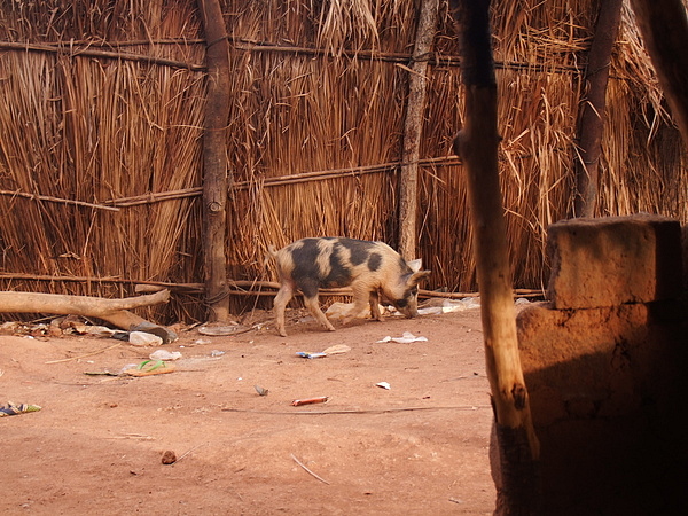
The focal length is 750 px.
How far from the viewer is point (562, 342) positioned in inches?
101

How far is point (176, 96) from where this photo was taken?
827 cm

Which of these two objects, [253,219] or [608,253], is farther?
[253,219]

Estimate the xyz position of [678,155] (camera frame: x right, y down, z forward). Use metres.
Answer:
(4.16, -1.28, 9.37)

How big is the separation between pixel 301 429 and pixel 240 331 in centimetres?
420

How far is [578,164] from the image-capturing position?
9.00 meters

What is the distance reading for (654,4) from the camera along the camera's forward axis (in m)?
2.40

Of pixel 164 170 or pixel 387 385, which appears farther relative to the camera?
pixel 164 170

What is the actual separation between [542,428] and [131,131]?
6703mm

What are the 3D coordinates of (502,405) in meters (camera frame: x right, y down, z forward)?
(0.48, 0.45, 2.28)

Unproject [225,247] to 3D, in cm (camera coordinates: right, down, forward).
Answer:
(-136, -13, 863)

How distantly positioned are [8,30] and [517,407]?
296 inches

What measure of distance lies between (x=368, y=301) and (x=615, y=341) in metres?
5.71

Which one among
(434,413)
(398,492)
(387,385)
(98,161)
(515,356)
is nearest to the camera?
(515,356)

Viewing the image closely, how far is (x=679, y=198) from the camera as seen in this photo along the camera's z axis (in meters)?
9.42

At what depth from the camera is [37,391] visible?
5.25 meters

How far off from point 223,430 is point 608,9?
679 centimetres

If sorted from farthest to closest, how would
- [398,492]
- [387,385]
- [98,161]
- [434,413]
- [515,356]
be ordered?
[98,161], [387,385], [434,413], [398,492], [515,356]

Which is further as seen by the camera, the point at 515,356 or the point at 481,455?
the point at 481,455

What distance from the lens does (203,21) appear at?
27.1 feet

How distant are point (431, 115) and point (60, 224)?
172 inches

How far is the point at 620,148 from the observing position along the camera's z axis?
29.9 feet

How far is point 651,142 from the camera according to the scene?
30.5 ft
